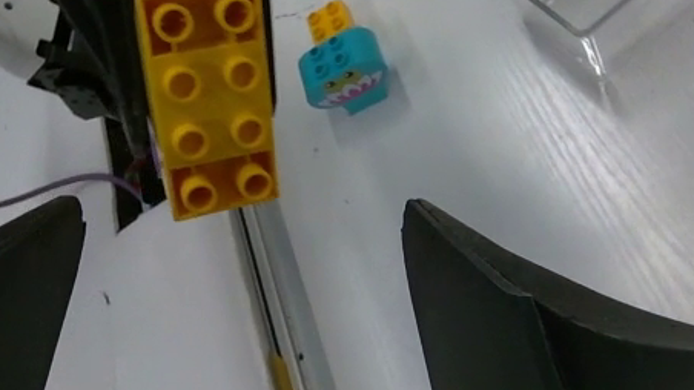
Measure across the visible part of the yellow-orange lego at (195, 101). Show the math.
Physical span ≈ 3.2 cm
Edges: (149, 108), (271, 91)
Apparent span = √((271 − 149)² + (108 − 91)²) = 123 px
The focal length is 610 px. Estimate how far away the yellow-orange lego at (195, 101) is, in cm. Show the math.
Distance = focal length × physical span / apparent span = 610 × 3.2 / 123 = 15.9 cm
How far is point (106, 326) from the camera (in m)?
0.534
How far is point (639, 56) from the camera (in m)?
0.365
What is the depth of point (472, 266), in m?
0.098
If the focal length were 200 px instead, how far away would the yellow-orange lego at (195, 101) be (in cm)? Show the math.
Distance = focal length × physical span / apparent span = 200 × 3.2 / 123 = 5.2 cm
